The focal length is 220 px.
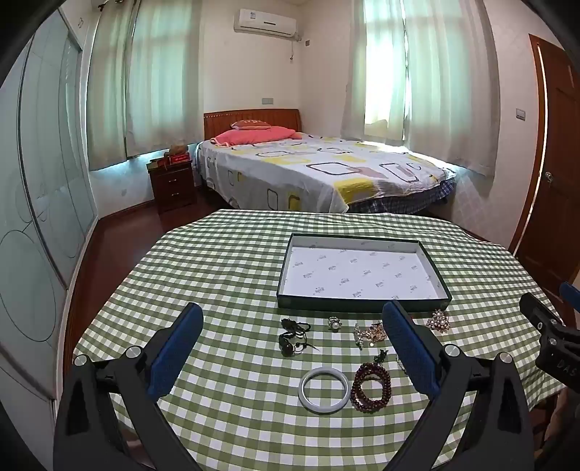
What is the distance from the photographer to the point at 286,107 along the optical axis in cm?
268.3

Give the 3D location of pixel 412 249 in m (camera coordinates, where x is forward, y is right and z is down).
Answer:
(0.515, 0.308, 0.019)

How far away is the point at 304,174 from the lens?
2.910 feet

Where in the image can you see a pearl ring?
(334,323)

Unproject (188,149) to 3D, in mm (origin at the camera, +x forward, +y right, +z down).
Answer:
(2110, -1158, -1032)

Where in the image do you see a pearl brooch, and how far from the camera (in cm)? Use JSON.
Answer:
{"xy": [439, 320], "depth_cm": 32.0}

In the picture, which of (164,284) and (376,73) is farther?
(376,73)

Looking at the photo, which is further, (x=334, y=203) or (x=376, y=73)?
(x=376, y=73)

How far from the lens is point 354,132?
6.914ft

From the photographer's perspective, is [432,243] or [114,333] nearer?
[114,333]

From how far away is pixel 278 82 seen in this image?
243.8cm

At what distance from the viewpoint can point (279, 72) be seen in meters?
2.37

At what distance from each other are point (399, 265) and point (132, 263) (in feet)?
5.32

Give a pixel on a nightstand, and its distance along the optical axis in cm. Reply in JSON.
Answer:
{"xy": [172, 184], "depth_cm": 193.3}

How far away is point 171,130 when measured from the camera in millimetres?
1911

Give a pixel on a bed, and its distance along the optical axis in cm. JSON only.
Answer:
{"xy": [319, 170], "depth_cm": 95.6}

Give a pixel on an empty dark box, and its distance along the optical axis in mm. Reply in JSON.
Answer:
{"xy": [362, 301], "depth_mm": 349}

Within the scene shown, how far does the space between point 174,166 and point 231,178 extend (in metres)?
0.86

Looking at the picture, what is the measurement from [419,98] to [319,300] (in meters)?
1.98

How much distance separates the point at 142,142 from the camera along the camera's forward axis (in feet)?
5.72

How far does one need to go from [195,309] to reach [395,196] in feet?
3.59

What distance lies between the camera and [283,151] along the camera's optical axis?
145.1 centimetres

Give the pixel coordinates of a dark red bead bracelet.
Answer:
[372, 387]
